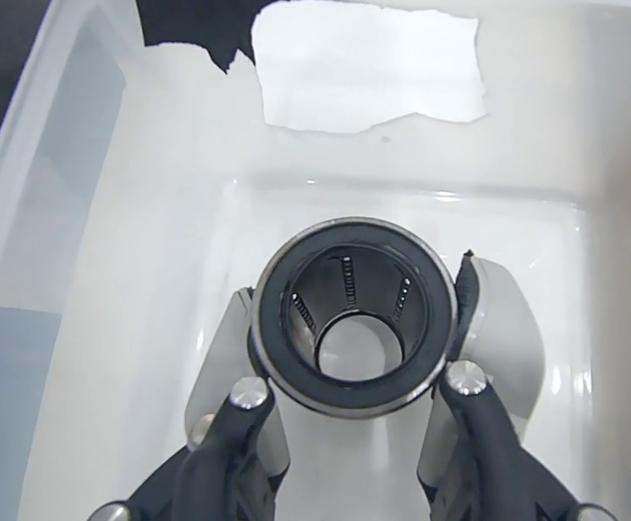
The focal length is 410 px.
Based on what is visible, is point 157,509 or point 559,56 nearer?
point 157,509

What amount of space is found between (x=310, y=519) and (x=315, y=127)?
0.506 ft

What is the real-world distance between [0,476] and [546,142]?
0.646 ft

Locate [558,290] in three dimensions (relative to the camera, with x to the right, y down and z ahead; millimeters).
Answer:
(105, 13, 163)

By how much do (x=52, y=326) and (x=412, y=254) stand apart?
10.1 cm

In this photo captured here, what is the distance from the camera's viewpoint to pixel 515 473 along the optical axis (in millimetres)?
65

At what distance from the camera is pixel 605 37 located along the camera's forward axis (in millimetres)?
102

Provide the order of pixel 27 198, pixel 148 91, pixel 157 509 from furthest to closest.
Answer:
pixel 148 91 → pixel 27 198 → pixel 157 509

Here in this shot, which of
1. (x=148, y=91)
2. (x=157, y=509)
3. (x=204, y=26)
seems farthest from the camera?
(x=148, y=91)

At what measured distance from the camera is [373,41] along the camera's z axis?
0.121 m

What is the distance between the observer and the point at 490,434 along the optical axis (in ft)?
0.236

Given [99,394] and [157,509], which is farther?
[99,394]

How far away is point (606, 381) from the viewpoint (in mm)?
141

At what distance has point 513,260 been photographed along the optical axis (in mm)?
171

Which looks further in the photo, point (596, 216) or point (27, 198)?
point (596, 216)

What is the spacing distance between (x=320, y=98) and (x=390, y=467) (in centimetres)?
14.3

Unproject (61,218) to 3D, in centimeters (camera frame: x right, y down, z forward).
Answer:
(-6.9, -1.1, 11.9)

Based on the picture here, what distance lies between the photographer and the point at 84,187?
12.8cm

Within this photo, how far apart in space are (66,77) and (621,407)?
0.208 meters

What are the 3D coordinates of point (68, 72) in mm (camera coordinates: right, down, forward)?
(-66, -50, 117)

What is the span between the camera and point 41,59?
0.112 m

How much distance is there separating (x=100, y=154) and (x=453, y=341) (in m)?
0.119

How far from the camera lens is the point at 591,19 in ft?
0.322
